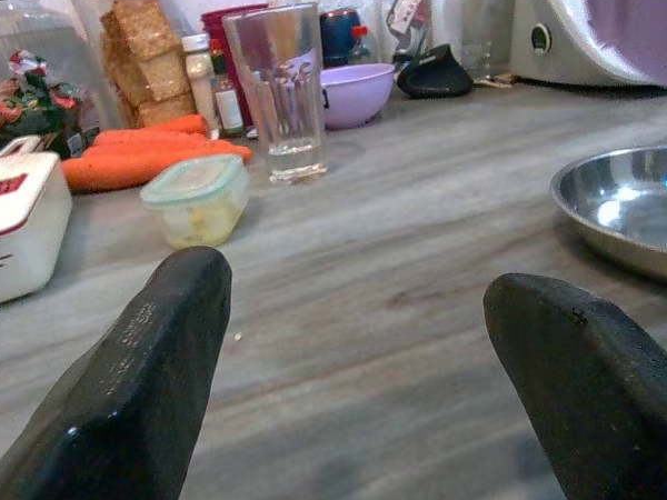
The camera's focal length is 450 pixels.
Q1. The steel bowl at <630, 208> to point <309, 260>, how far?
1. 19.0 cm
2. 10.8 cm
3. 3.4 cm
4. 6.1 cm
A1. 1.

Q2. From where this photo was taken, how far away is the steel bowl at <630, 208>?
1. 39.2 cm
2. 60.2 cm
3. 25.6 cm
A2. 3.

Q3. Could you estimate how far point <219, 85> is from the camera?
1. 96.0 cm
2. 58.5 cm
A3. 2.

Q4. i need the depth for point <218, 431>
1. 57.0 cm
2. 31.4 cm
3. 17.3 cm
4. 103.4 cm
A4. 3.

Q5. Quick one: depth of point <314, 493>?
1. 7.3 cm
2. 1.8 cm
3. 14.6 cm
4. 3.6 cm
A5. 3.

